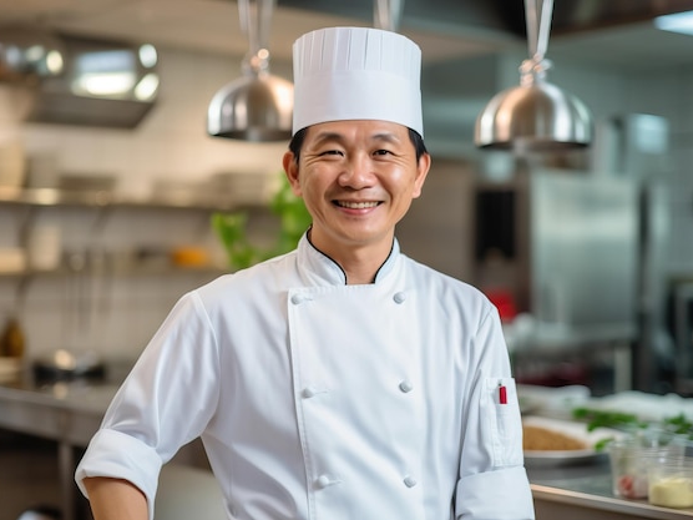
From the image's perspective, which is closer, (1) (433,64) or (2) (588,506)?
(2) (588,506)

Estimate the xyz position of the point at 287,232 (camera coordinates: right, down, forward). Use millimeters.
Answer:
(-227, -105, 4272)

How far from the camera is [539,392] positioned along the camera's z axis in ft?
12.3

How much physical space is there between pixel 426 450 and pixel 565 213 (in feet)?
15.2

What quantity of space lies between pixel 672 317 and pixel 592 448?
14.7 feet

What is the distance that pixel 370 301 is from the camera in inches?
77.2

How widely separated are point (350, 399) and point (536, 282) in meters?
4.52

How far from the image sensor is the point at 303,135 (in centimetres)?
195

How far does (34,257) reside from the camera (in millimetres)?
5796

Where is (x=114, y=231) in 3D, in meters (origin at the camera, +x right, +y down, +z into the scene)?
(-1.32, -0.16, 6.33)

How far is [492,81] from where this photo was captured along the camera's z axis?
21.7ft

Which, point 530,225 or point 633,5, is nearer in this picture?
point 633,5

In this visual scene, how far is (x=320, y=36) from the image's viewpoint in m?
1.98

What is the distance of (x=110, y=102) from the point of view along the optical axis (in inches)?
235

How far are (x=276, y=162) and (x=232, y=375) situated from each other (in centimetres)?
535

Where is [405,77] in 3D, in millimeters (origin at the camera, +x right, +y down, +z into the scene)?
(107, -328, 2009)

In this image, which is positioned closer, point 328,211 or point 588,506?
point 328,211

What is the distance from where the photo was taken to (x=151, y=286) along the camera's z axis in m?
6.57

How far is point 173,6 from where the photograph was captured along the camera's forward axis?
17.2 ft

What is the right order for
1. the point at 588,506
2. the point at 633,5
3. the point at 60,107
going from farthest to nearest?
the point at 60,107, the point at 633,5, the point at 588,506

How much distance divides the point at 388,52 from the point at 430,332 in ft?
1.65

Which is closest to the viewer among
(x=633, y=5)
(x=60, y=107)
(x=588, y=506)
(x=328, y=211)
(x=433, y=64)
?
(x=328, y=211)

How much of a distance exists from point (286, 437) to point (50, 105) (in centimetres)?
428
